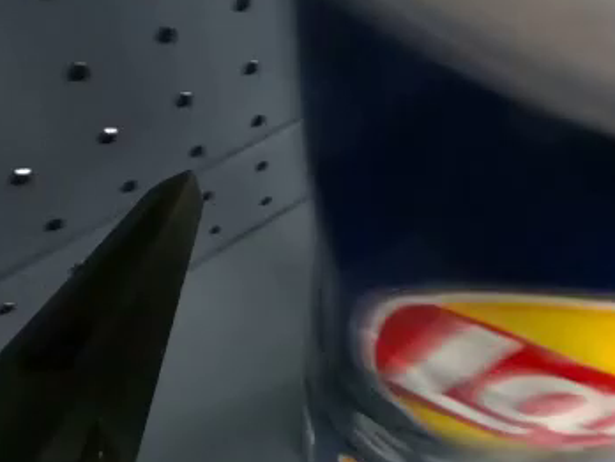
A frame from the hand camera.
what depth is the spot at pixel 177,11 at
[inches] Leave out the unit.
6.9
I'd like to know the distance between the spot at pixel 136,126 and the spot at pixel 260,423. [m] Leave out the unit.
0.113
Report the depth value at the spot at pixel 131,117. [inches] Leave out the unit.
7.6
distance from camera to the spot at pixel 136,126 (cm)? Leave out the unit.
19.7
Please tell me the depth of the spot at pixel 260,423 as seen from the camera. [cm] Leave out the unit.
21.3
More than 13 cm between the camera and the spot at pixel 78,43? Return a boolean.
True
